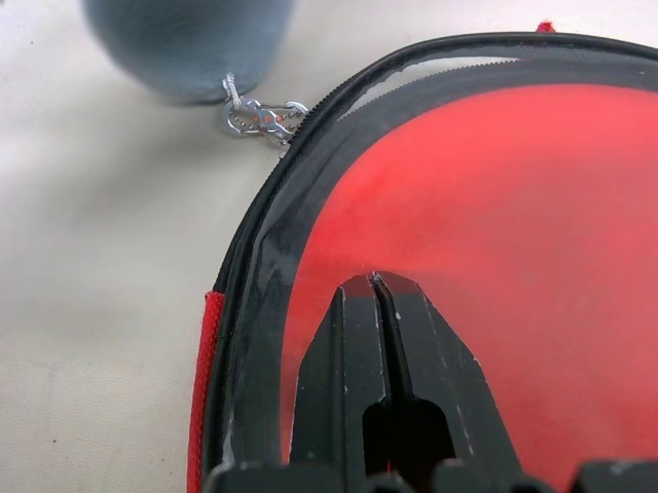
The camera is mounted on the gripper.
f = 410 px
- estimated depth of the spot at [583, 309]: 103 mm
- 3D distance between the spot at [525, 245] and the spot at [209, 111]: 121 mm
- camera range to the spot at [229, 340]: 97 mm
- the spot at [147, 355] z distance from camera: 118 mm
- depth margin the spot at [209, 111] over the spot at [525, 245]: 46 mm
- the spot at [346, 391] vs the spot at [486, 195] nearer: the spot at [346, 391]
